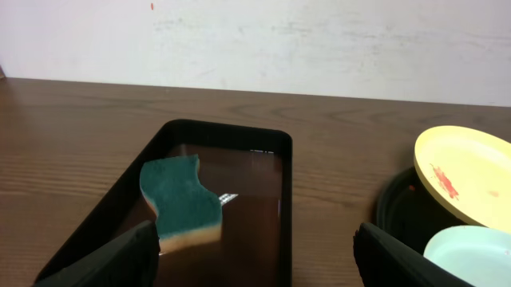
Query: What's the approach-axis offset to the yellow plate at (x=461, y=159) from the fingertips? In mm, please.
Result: Close to 258 mm.
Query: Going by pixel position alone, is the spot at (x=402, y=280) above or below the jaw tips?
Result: The spot at (x=402, y=280) appears below the jaw tips in the camera image.
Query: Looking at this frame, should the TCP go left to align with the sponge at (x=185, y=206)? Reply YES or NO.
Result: YES
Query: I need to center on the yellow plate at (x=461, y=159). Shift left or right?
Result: It's right for the yellow plate at (x=461, y=159).
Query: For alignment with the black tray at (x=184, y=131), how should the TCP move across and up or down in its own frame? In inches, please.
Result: Shift 4.4 in left and 3.3 in down.
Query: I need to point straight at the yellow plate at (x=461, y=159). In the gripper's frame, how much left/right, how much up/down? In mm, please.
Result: Move 299 mm right and 114 mm down.
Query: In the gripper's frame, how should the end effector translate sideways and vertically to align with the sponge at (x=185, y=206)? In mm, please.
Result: The gripper should go 74 mm left and 102 mm down.
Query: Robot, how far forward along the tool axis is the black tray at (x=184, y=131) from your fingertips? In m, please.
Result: 0.290 m in the pointing direction.
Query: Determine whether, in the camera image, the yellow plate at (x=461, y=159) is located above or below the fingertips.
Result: In the camera image, the yellow plate at (x=461, y=159) is above the fingertips.
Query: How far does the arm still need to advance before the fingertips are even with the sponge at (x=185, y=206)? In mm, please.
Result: 140 mm.
